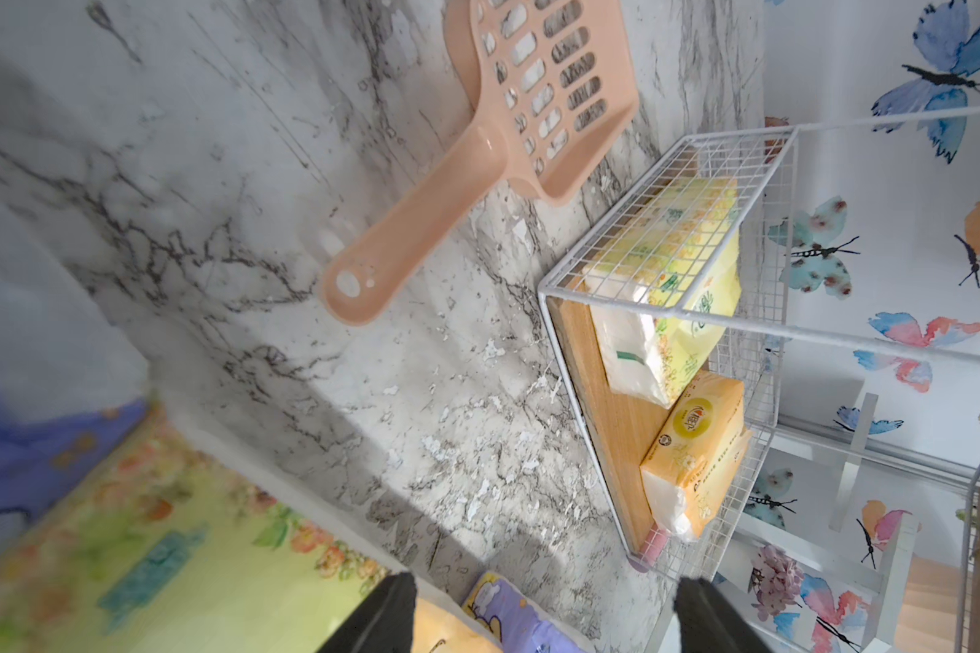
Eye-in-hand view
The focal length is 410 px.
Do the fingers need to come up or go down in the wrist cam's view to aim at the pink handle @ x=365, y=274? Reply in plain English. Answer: Judging by the wrist camera, the tool tip reaches alignment with the pink handle @ x=365, y=274 by moving up.
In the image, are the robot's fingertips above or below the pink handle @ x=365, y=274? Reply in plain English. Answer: The robot's fingertips appear below the pink handle @ x=365, y=274 in the image.
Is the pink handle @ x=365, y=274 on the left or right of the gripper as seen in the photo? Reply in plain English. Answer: With the gripper as reference, the pink handle @ x=365, y=274 sits to the left.
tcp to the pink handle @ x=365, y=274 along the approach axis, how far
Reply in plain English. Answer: Along the gripper's pointing direction, the pink handle @ x=365, y=274 lies ahead of the fingertips by 0.072 m.
